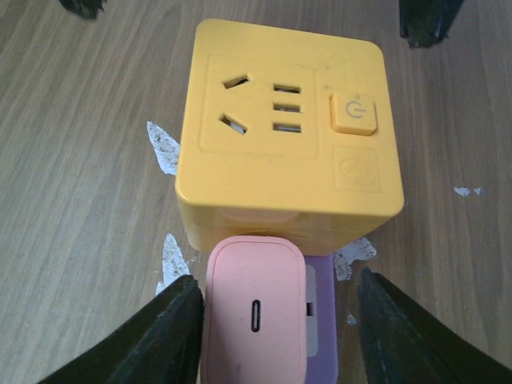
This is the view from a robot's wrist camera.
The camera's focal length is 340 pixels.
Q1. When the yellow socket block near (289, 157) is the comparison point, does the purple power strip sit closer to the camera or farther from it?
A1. farther

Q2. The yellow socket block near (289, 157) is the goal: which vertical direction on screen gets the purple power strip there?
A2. up

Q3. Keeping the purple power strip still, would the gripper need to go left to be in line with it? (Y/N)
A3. N

